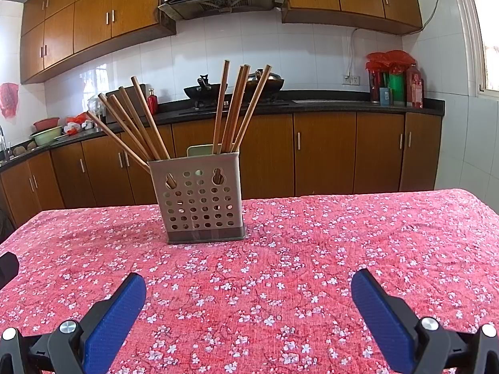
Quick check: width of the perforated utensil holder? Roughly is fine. 12 centimeters
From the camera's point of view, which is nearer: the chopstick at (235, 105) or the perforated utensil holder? the chopstick
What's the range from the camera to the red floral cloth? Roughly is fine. 20 centimeters
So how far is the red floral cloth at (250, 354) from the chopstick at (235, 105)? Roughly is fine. 27 centimeters
